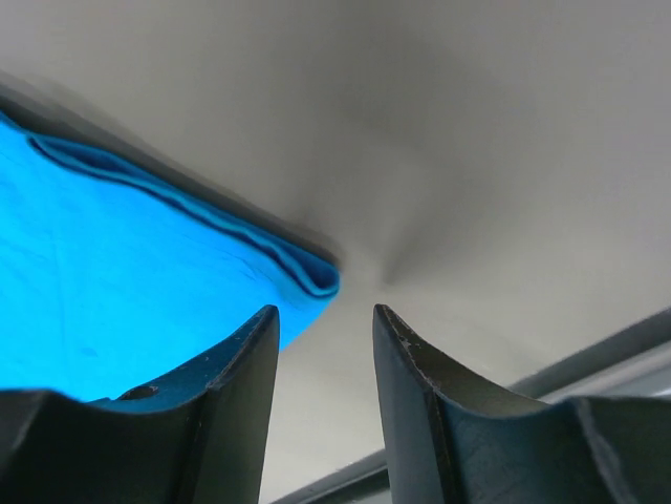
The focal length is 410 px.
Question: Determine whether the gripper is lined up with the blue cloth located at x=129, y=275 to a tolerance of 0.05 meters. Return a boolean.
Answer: False

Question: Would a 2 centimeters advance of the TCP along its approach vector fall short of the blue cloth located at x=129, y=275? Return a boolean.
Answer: True

